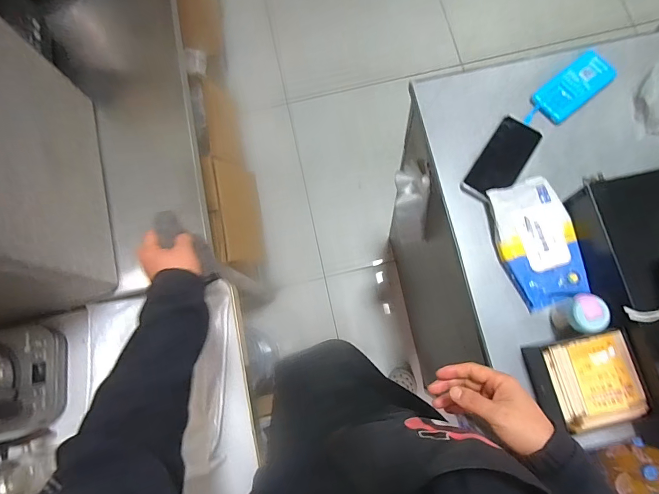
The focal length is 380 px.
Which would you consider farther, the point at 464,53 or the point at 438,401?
the point at 464,53

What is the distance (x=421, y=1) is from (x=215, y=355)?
1.662m

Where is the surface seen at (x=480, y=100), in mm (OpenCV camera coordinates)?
(257, -247, 641)

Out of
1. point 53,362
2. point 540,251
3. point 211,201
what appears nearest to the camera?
point 540,251

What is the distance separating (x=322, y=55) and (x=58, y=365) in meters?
1.487

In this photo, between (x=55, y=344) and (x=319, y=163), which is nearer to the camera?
(x=55, y=344)

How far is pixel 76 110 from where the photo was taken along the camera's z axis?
74.9cm

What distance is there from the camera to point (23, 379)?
72.8 centimetres

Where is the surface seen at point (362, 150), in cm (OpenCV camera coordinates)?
(13.9, -38.5, 155.0)

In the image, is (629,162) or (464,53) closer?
(629,162)

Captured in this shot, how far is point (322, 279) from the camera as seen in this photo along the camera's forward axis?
1444 millimetres

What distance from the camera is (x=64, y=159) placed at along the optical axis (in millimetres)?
690

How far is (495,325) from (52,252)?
26.94 inches

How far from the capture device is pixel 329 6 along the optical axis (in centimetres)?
171.6

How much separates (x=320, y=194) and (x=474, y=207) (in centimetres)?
104.5

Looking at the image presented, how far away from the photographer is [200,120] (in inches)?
44.72

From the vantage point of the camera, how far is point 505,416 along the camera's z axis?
0.386 metres

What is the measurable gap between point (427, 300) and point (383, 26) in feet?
4.096

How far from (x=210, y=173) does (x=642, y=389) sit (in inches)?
41.03

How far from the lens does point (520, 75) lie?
64.4 centimetres

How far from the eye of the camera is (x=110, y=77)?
0.907 meters

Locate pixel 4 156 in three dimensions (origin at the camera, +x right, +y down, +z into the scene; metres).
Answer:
(-0.450, -0.124, 0.573)

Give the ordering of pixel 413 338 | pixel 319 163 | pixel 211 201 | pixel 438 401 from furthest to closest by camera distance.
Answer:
pixel 319 163
pixel 413 338
pixel 211 201
pixel 438 401
